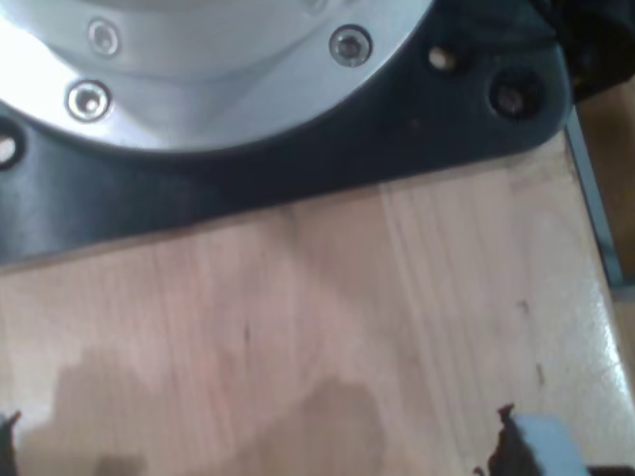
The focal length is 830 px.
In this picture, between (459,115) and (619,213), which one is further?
(619,213)

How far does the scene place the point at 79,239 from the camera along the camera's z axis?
6.69 inches

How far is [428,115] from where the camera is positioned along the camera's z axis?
0.175 meters

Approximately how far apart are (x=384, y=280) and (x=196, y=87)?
0.057 metres

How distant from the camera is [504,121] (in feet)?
0.578

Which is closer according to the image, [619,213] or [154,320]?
[154,320]

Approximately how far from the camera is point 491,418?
0.177 meters

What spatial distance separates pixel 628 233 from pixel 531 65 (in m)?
0.788

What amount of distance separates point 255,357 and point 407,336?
32 mm

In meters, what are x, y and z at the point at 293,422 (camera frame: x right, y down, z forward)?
(-0.005, 0.038, 0.174)

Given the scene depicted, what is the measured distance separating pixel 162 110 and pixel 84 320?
48 millimetres

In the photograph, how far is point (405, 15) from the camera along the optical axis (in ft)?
0.547

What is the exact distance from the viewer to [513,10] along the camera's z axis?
0.587 ft

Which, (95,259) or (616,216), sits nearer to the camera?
(95,259)

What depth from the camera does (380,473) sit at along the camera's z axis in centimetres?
17.5

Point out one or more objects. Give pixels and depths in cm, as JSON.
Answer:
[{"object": "dark arm base plate", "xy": [247, 171], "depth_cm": 17.3}, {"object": "silver flange", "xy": [181, 84], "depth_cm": 16.2}]

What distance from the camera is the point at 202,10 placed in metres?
0.141

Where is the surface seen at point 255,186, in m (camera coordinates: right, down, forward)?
(-0.013, -0.011, 0.173)
